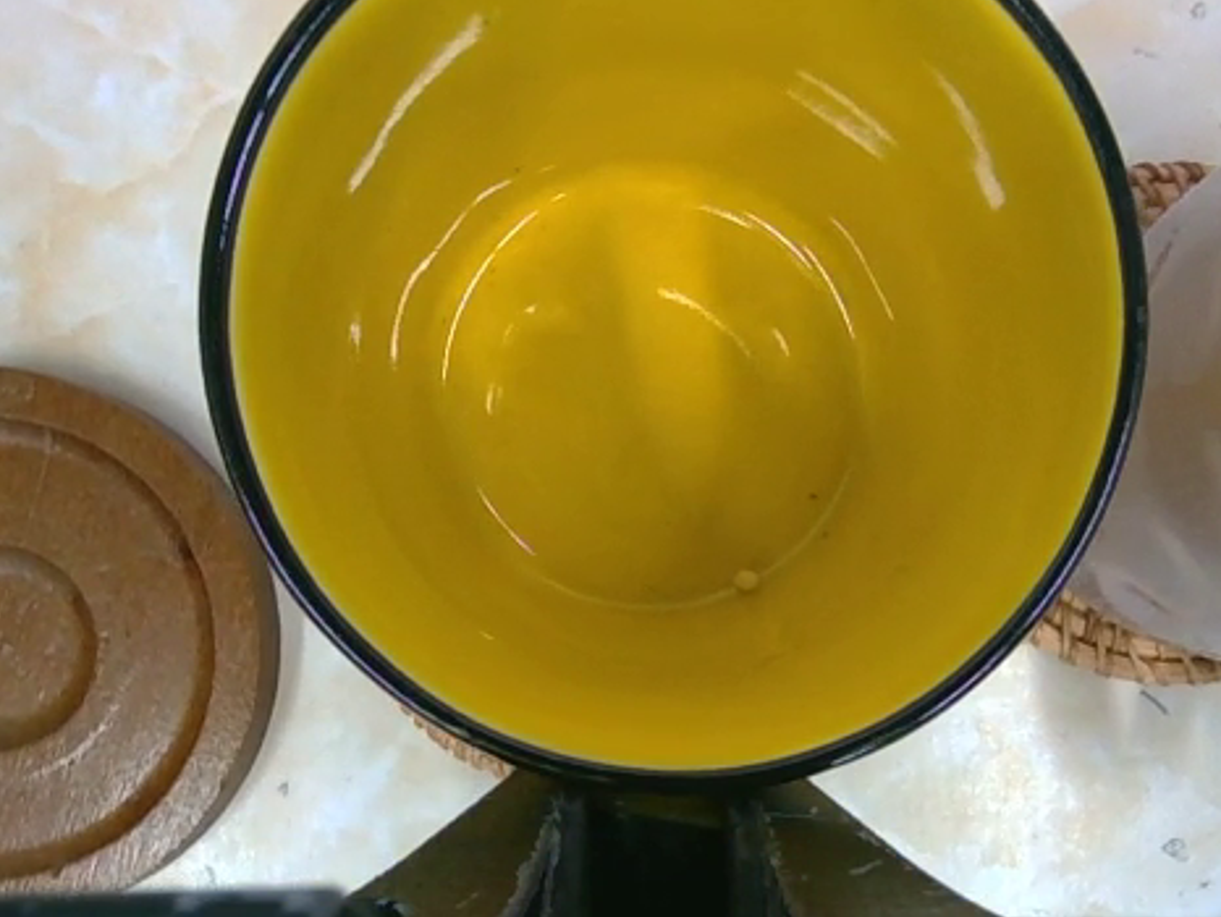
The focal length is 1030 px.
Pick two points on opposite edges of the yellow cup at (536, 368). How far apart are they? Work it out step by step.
Real span ≈ 8.5 cm
Opposite edges: (205, 368), (1138, 368)
Span in pixels = 1138 − 205 = 933 px
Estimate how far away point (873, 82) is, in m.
0.11
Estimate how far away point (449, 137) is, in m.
0.11
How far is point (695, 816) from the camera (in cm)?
10.7
